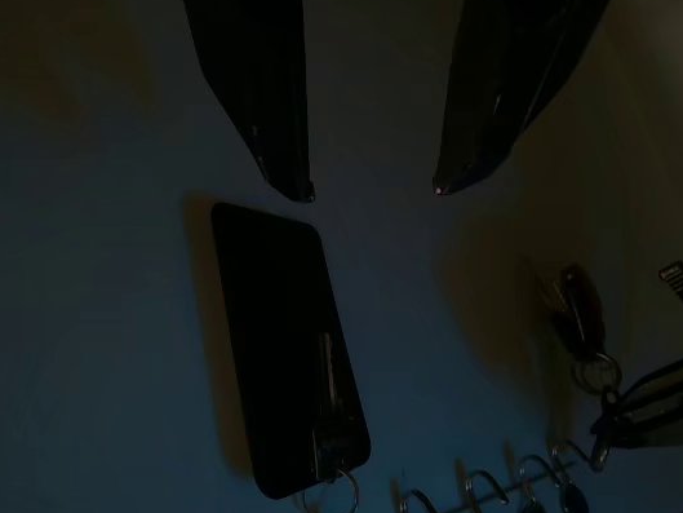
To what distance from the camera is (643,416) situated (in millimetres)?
280

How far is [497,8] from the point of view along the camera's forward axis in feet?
0.23

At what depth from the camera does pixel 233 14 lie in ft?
0.22

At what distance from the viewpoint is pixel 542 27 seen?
2.73 inches

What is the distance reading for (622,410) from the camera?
28.9 cm

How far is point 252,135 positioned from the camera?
85 mm

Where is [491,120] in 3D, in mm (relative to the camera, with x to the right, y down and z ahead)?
(24, -22, 85)

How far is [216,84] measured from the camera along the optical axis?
7.9 cm

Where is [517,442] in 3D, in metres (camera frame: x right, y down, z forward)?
(0.091, 0.096, 0.269)

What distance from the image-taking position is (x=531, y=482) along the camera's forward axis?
0.861ft

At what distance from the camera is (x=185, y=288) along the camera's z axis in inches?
7.35

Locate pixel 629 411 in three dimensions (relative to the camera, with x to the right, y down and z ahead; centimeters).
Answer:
(15.8, 8.5, 28.7)
